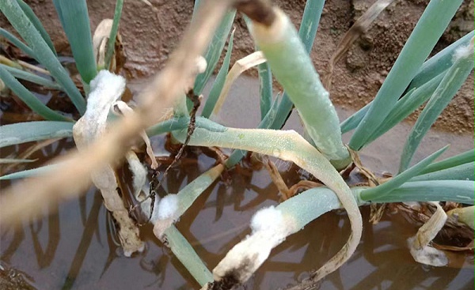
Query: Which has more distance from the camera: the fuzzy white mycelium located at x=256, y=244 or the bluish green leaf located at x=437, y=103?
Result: The bluish green leaf
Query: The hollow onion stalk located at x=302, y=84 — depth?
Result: About 36.8cm
